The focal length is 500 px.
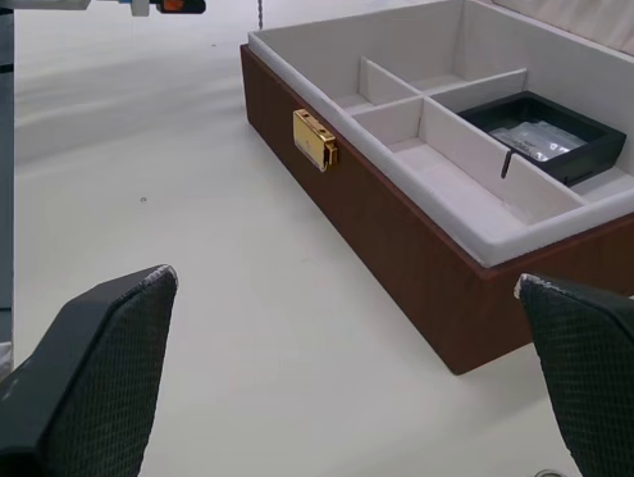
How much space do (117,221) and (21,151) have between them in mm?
108

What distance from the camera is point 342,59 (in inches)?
13.09

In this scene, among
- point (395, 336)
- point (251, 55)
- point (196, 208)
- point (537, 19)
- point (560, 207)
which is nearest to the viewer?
point (395, 336)

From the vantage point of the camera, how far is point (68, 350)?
0.065 meters

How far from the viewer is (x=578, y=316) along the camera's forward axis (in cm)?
8.3

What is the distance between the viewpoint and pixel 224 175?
28.7 cm

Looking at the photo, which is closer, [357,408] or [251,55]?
[357,408]

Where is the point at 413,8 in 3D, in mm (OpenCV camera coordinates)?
(64, -154, 337)

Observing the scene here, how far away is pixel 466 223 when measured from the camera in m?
0.160

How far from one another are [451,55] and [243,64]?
0.508 feet

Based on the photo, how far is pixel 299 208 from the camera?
0.262 meters

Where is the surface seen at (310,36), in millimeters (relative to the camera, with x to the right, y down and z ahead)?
(-4, -127, 316)

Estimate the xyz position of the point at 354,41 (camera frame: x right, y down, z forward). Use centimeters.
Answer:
(2.4, -12.9, 33.0)

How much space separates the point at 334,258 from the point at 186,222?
80 mm

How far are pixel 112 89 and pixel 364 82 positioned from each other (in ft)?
0.633

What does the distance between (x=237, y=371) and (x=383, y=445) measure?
59mm

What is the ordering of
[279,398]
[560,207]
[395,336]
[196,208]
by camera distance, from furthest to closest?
[196,208] → [560,207] → [395,336] → [279,398]

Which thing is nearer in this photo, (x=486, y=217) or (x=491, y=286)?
(x=491, y=286)

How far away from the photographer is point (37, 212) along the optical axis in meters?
0.260

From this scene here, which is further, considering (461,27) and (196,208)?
(461,27)

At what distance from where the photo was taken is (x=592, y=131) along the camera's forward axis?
0.916 feet

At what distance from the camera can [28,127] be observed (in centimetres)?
33.4

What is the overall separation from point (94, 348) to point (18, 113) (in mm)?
352
